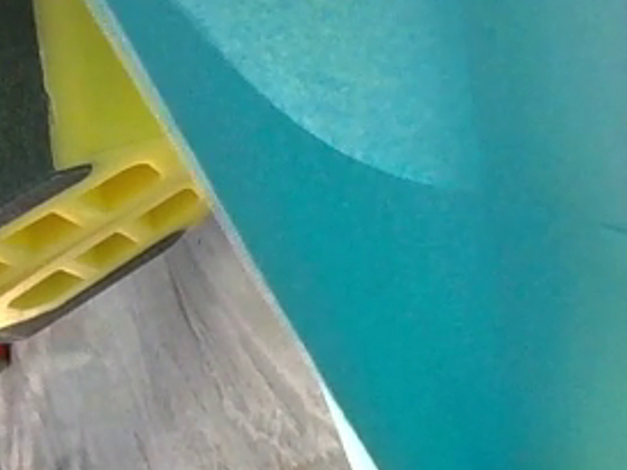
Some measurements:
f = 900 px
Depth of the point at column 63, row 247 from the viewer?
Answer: approx. 13.6 centimetres
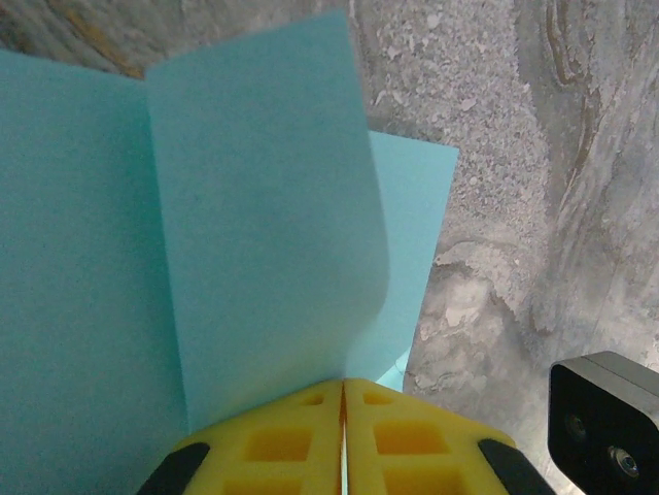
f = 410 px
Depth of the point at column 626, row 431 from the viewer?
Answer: approx. 11.6 centimetres
